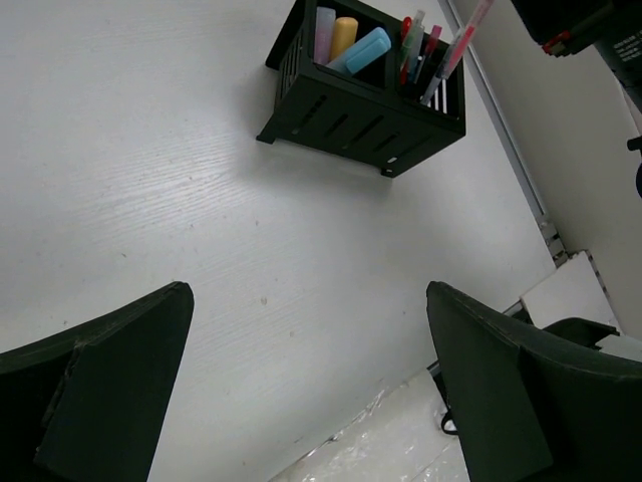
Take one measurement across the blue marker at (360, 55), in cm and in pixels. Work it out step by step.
True size ~ 2.3 cm
Endpoints: (352, 44), (367, 64)
Size in pixels = sqrt((367 - 352)**2 + (64 - 44)**2) = 25 px
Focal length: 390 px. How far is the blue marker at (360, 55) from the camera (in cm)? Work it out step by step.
Depth = focal length * true size / size in pixels = 390 * 2.3 / 25 = 35.9 cm
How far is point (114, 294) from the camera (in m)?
0.350
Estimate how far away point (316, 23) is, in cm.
36.7
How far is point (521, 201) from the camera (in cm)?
62.7
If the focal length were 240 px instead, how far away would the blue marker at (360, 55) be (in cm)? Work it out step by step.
Depth = focal length * true size / size in pixels = 240 * 2.3 / 25 = 22.1 cm
